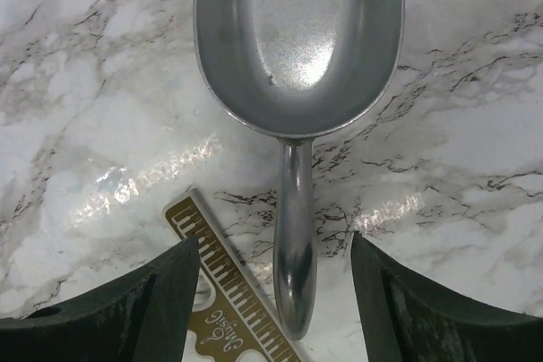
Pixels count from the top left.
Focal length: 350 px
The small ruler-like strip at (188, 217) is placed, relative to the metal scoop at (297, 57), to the left in this shot.
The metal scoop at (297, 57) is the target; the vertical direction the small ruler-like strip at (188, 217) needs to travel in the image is up.
